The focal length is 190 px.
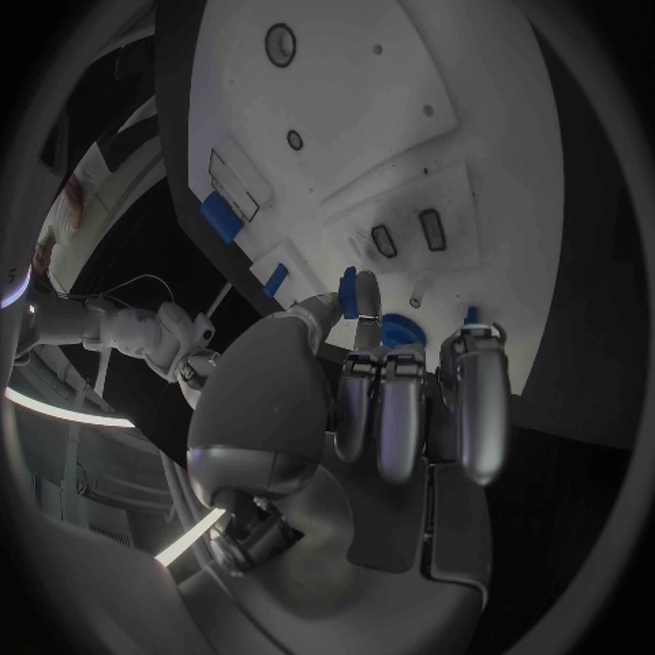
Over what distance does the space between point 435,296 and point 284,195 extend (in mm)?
159

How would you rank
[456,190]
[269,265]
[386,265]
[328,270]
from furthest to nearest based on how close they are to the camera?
[269,265] > [328,270] > [386,265] > [456,190]

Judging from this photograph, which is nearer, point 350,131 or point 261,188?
point 350,131

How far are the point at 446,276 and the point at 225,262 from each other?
54.5 centimetres

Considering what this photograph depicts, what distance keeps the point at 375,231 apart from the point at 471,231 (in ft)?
0.21

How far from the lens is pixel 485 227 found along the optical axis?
0.08 m

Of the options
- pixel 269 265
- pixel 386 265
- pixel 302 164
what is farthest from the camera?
pixel 269 265

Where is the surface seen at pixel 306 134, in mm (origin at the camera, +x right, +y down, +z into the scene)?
(-15, -99, 93)

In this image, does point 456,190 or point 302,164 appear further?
point 302,164

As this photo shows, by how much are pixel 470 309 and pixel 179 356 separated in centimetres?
43.4

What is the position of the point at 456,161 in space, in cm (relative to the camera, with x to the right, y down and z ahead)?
(6.5, -6.9, 6.8)

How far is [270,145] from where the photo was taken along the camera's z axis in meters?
0.12

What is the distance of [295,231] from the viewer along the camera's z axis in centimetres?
19.3

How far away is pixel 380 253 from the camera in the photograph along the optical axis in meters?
0.14

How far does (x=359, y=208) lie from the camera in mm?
119

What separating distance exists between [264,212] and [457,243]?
0.20 meters

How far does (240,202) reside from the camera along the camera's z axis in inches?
6.69

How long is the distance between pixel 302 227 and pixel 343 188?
70 millimetres

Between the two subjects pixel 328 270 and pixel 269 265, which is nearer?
pixel 328 270

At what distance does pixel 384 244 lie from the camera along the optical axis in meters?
0.13

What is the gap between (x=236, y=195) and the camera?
0.17 m

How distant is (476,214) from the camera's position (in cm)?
7.9

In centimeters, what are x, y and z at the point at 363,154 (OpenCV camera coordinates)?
(1.9, -7.9, 8.8)
